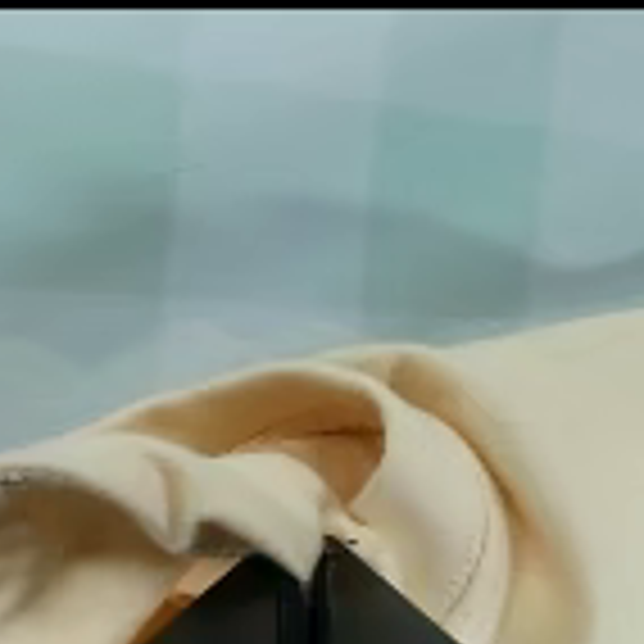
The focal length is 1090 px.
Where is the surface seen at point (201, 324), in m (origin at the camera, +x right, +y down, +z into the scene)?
(-0.022, 0.000, 0.198)

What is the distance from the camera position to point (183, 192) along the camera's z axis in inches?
7.62

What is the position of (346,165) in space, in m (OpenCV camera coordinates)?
(0.005, -0.029, 0.206)

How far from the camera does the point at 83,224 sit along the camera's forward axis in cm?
18.7

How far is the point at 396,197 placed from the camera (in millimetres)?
211

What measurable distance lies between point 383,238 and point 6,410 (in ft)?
0.253

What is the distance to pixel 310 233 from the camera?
205mm

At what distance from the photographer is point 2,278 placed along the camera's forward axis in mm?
182

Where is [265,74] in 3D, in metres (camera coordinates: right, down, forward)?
(-0.010, -0.044, 0.198)

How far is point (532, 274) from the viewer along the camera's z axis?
22.7cm

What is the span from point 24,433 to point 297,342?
53 millimetres

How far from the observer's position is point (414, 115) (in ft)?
0.692

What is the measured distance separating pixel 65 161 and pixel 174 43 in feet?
0.091

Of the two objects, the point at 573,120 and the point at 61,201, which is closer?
the point at 61,201

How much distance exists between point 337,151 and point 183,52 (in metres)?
0.034

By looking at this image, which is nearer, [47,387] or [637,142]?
[47,387]

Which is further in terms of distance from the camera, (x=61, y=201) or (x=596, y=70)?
(x=596, y=70)

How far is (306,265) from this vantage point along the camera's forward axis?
205 millimetres

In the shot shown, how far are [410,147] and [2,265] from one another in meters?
0.080

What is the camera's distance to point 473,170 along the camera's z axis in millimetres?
218
